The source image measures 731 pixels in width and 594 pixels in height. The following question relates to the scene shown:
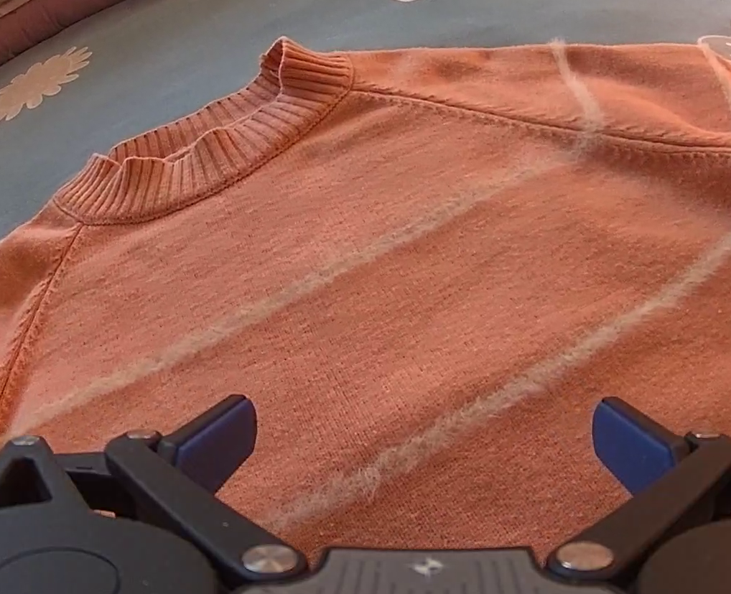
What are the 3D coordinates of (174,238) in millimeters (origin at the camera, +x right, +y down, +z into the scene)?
(-100, -30, 266)

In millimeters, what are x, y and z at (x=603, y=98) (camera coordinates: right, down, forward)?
(135, -115, 272)

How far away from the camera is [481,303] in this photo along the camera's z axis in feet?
0.68

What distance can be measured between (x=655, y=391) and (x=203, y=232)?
0.22 meters

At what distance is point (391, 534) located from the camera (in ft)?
0.54

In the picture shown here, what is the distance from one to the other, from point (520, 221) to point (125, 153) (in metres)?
0.25

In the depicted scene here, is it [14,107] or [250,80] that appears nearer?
[250,80]

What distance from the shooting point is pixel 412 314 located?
8.32 inches

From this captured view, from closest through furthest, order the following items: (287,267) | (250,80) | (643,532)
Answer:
(643,532), (287,267), (250,80)

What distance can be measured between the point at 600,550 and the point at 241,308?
191 mm

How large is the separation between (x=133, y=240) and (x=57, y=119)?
23.3 centimetres

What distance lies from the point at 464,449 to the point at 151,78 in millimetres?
392

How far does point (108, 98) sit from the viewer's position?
40.0 centimetres

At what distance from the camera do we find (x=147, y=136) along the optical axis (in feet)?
1.05

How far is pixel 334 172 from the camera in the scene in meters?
0.27

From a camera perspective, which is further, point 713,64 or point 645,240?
point 713,64

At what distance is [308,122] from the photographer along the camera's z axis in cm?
29.4

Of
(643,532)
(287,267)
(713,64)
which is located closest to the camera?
(643,532)

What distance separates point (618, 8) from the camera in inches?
13.99

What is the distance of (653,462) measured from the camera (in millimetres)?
100

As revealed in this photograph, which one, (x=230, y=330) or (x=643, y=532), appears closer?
(x=643, y=532)

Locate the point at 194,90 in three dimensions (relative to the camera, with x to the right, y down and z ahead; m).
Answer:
(-0.133, -0.153, 0.370)

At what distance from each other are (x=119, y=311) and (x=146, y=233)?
5.0 centimetres
